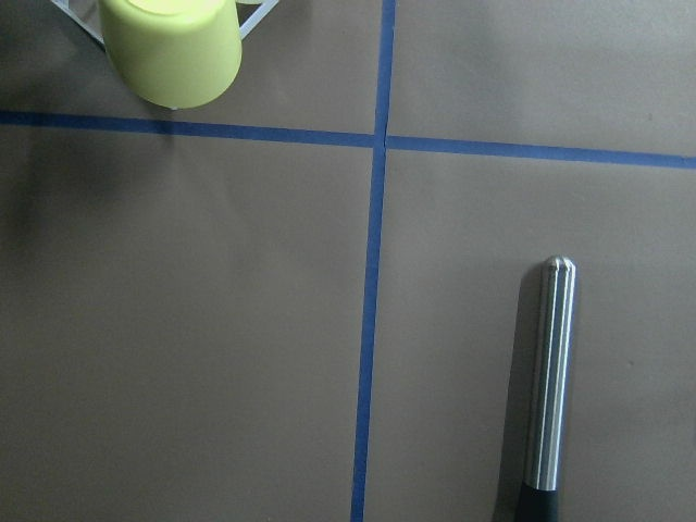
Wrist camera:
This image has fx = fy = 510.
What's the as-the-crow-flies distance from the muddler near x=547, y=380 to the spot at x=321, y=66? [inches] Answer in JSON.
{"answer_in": 11.2}
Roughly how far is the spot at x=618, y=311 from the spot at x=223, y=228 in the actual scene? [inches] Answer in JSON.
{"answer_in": 12.1}
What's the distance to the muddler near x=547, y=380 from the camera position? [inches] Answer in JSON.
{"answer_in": 14.7}
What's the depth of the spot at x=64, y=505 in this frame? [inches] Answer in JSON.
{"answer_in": 14.9}
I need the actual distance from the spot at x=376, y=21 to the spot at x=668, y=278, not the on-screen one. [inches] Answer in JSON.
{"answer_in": 11.7}
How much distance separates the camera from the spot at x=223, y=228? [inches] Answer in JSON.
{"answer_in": 14.7}
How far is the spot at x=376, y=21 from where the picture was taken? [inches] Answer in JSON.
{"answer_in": 14.6}
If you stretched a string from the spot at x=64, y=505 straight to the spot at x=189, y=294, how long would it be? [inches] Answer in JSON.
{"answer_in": 7.3}
